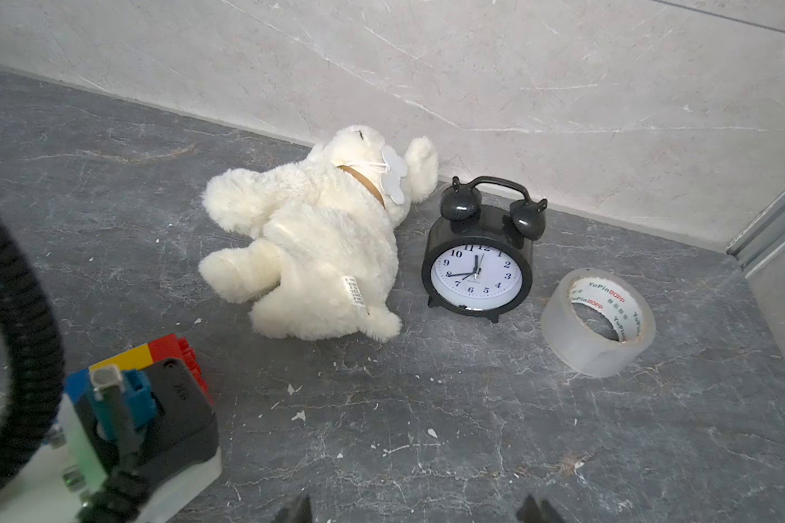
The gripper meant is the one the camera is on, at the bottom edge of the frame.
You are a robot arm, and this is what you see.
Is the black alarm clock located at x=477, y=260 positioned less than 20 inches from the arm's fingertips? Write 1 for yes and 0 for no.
1
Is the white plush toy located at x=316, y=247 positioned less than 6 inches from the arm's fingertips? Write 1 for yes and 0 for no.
0
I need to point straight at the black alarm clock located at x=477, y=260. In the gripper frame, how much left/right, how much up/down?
right 1.7 inches, then down 0.9 inches
